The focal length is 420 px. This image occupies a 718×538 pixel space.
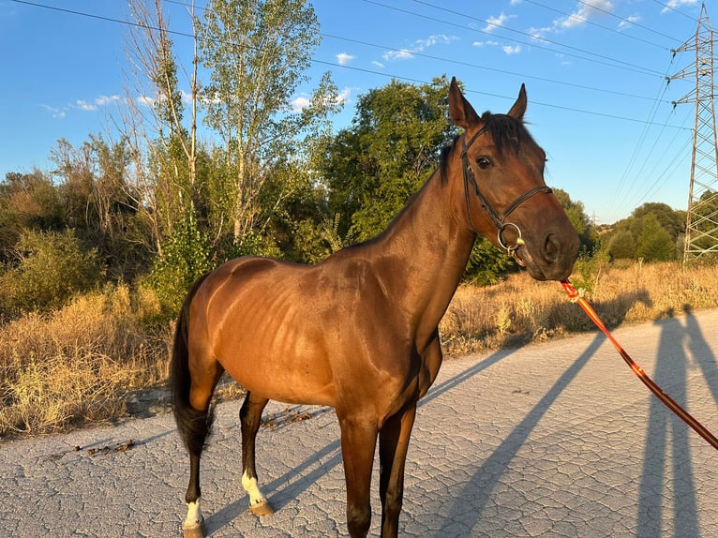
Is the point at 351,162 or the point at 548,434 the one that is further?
the point at 351,162

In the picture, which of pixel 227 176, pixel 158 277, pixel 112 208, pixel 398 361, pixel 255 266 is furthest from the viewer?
pixel 112 208

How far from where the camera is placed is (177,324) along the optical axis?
3152 mm

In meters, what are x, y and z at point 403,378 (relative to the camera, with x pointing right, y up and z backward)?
(0.19, -0.46, -1.77)

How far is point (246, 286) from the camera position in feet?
8.59

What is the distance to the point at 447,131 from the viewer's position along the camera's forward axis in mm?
19250

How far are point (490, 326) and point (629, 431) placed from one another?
4.91 meters

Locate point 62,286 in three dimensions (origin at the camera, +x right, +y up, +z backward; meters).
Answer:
(-7.16, -0.42, -10.09)

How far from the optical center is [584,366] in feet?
20.7

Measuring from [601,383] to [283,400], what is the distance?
16.1 feet

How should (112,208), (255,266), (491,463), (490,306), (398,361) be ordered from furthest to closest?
1. (112,208)
2. (490,306)
3. (491,463)
4. (255,266)
5. (398,361)

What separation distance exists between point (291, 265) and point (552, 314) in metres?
8.19

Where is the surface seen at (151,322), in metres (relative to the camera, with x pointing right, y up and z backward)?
(-4.13, -1.07, -8.32)

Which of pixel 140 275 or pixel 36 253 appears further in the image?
pixel 140 275

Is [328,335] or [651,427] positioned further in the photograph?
[651,427]

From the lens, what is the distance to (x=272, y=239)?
14.4 m

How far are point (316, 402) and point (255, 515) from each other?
1341 mm

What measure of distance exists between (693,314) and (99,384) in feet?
41.1

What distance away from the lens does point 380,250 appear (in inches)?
77.7

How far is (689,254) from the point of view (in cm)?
2203

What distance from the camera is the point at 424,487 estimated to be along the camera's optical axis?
3.09 meters

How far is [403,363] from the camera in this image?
1.77 meters

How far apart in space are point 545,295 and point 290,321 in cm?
1063
